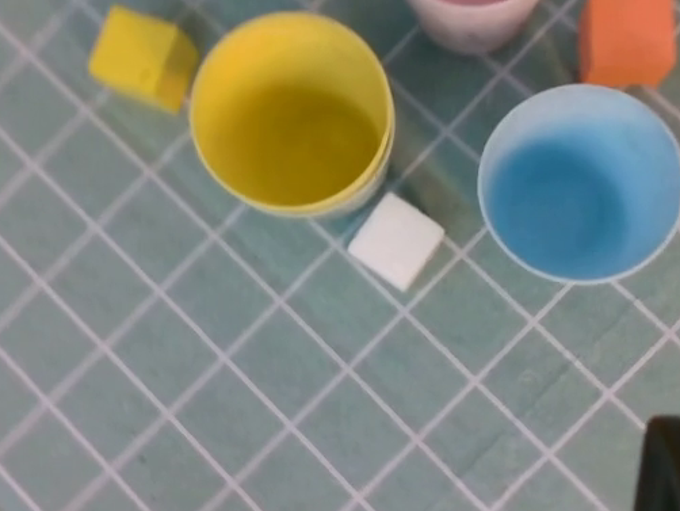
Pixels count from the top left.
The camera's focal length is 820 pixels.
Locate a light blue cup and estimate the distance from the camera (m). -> column 581, row 182, 0.39 m
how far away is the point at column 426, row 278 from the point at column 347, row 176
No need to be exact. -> about 0.06 m
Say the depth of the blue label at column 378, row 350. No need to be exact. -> I can't tell, because I don't see any blue label.
